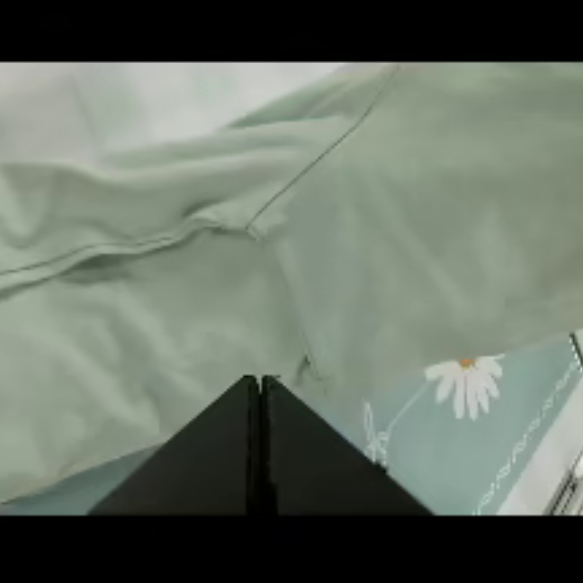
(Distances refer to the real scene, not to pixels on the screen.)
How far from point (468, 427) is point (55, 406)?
1.075 feet

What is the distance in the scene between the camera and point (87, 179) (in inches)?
12.57

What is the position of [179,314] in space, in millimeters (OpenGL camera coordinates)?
(-59, -12, -341)

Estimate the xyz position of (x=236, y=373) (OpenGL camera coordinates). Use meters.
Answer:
(-0.031, -0.046, -0.359)

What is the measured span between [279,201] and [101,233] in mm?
127

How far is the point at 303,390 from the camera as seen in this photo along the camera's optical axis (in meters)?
0.389

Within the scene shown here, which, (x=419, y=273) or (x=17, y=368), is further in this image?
(x=419, y=273)

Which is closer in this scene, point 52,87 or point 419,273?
point 52,87

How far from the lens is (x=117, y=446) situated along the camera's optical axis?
303mm

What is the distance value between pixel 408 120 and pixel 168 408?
0.996ft

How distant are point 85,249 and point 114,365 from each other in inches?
2.29

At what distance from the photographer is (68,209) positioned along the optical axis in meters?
0.309

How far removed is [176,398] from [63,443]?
63 millimetres

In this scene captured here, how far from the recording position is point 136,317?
1.060 feet

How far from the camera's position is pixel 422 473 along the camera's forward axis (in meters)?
0.452

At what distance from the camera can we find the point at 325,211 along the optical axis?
435 mm

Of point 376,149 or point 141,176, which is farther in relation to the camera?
point 376,149

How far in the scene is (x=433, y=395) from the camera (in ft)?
1.567

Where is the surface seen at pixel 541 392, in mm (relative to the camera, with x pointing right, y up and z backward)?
(224, -91, -589)

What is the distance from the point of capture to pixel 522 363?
575 mm

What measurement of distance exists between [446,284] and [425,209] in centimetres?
6.1
